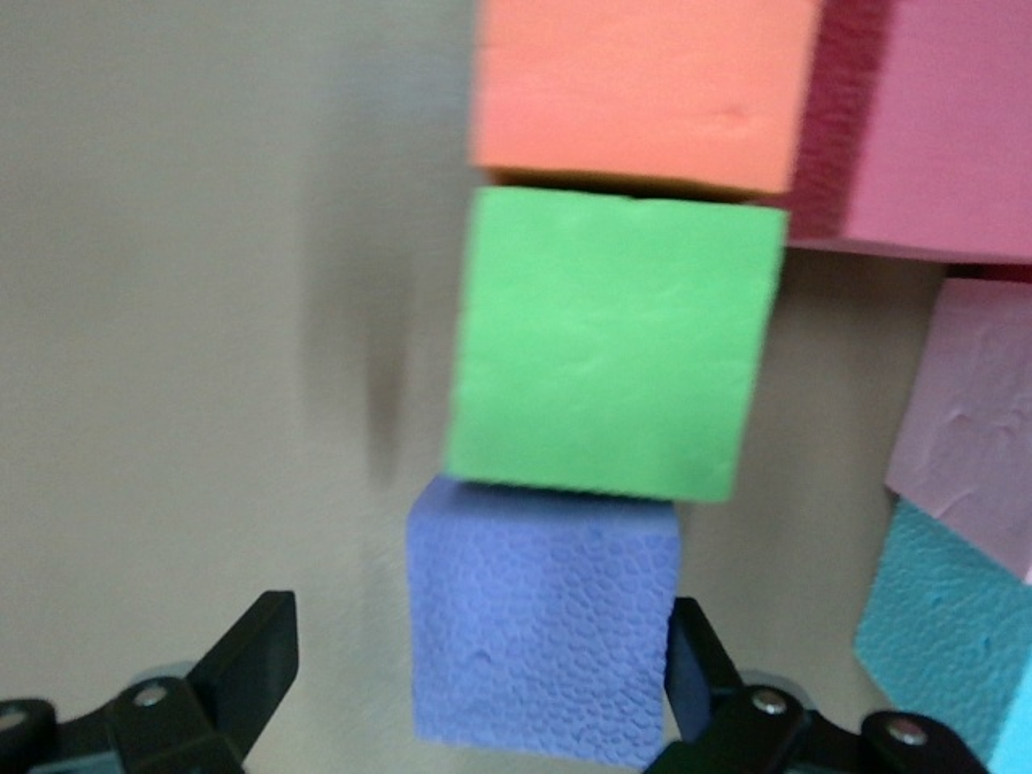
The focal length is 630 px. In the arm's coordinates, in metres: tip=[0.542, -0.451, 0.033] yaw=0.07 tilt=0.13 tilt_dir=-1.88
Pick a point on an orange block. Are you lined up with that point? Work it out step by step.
Orange block: pixel (645, 89)
Spot straight below the gripper: (481, 630)
Error right in the picture ≈ 0.036 m
Error up in the picture ≈ 0.125 m
Picture right, in the arm's axes = (cos(yaw), sin(yaw)) = (cos(0.07), sin(0.07)) = (0.998, 0.070)
Picture up, in the arm's axes = (-sin(yaw), cos(yaw)) = (-0.070, 0.998)
Move = error right · picture right + error up · picture up = 0.036 · (0.998, 0.070) + 0.125 · (-0.070, 0.998) = (0.027, 0.127) m
Target = tip + move = (0.542, -0.451) + (0.027, 0.127) = (0.569, -0.324) m
Distance to move = √(0.027² + 0.127²) = 0.130 m
Lined up (within 0.02 m)? 0.130 ≥ 0.02, so no
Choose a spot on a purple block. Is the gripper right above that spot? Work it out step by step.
Purple block: pixel (540, 620)
Spot straight below the gripper: (481, 630)
Error right in the picture ≈ 0.017 m
Error up in the picture ≈ 0.021 m
Picture right, in the arm's axes = (cos(yaw), sin(yaw)) = (cos(0.07), sin(0.07)) = (0.998, 0.070)
Picture up, in the arm's axes = (-sin(yaw), cos(yaw)) = (-0.070, 0.998)
Move = error right · picture right + error up · picture up = 0.017 · (0.998, 0.070) + 0.021 · (-0.070, 0.998) = (0.015, 0.022) m
Target = tip + move = (0.542, -0.451) + (0.015, 0.022) = (0.557, -0.429) m
Distance to move = √(0.015² + 0.022²) = 0.027 m
Lined up (within 0.02 m)? 0.027 ≥ 0.02, so no
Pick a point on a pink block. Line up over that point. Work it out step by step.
Pink block: pixel (968, 420)
Spot straight below the gripper: (481, 630)
Error right in the picture ≈ 0.125 m
Error up in the picture ≈ 0.053 m
Picture right, in the arm's axes = (cos(yaw), sin(yaw)) = (cos(0.07), sin(0.07)) = (0.998, 0.070)
Picture up, in the arm's axes = (-sin(yaw), cos(yaw)) = (-0.070, 0.998)
Move = error right · picture right + error up · picture up = 0.125 · (0.998, 0.070) + 0.053 · (-0.070, 0.998) = (0.121, 0.062) m
Target = tip + move = (0.542, -0.451) + (0.121, 0.062) = (0.663, -0.389) m
Distance to move = √(0.121² + 0.062²) = 0.136 m
Lined up to begin with (within 0.02 m)? 0.136 ≥ 0.02, so no
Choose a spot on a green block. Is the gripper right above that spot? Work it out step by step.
Green block: pixel (613, 339)
Spot straight below the gripper: (481, 630)
Error right in the picture ≈ 0.031 m
Error up in the picture ≈ 0.080 m
Picture right, in the arm's axes = (cos(yaw), sin(yaw)) = (cos(0.07), sin(0.07)) = (0.998, 0.070)
Picture up, in the arm's axes = (-sin(yaw), cos(yaw)) = (-0.070, 0.998)
Move = error right · picture right + error up · picture up = 0.031 · (0.998, 0.070) + 0.080 · (-0.070, 0.998) = (0.025, 0.082) m
Target = tip + move = (0.542, -0.451) + (0.025, 0.082) = (0.567, -0.369) m
Distance to move = √(0.025² + 0.082²) = 0.086 m
Lined up (within 0.02 m)? 0.086 ≥ 0.02, so no
